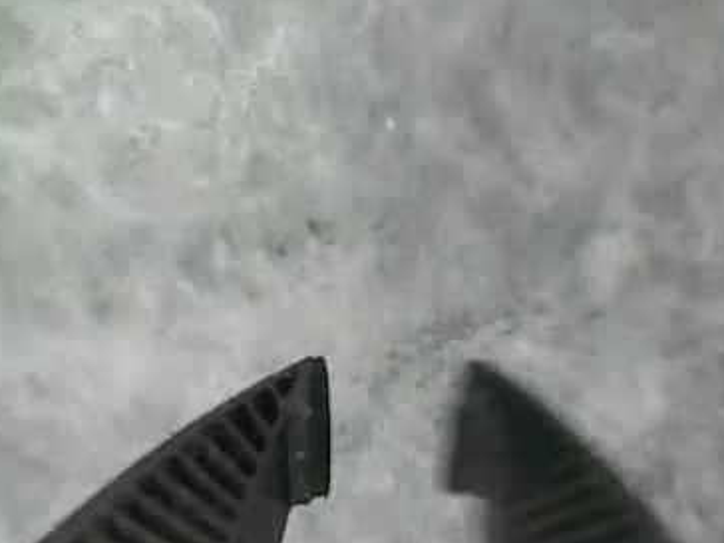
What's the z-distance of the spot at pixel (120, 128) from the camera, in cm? Approx. 16cm.
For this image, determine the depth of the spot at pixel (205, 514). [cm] Approx. 10cm.
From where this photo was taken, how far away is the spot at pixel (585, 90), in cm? Approx. 15cm.
